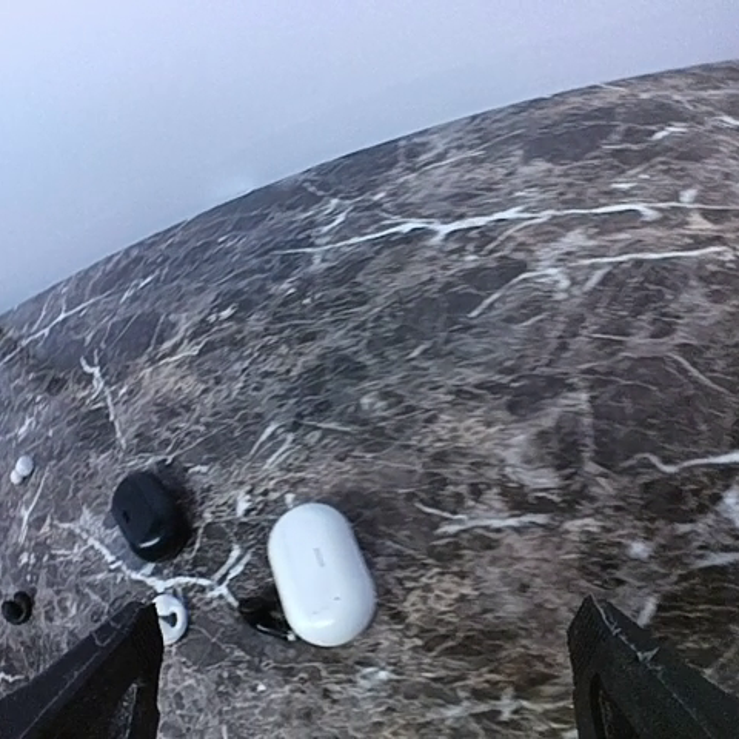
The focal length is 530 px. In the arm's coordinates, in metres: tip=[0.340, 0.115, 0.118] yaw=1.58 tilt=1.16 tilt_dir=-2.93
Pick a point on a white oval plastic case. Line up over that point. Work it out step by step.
White oval plastic case: pixel (322, 576)
Where the gripper would land: (489, 676)
Gap right in the picture ≈ -0.060 m
Gap up in the picture ≈ 0.044 m
Picture right, in the arm's axes = (cos(yaw), sin(yaw)) = (cos(1.58), sin(1.58)) = (-0.009, 1.000)
Picture up, in the arm's axes = (-sin(yaw), cos(yaw)) = (-1.000, -0.009)
Move = gap right × picture right + gap up × picture up = -0.060 × (-0.009, 1.000) + 0.044 × (-1.000, -0.009) = (-0.043, -0.060) m
Target = tip + move = (0.340, 0.115) + (-0.043, -0.060) = (0.297, 0.055) m
Length of the move = √((-0.043)² + (-0.060)²) = 0.074 m
Lined up before the move (within 0.02 m)? 0.074 ≥ 0.02, so no
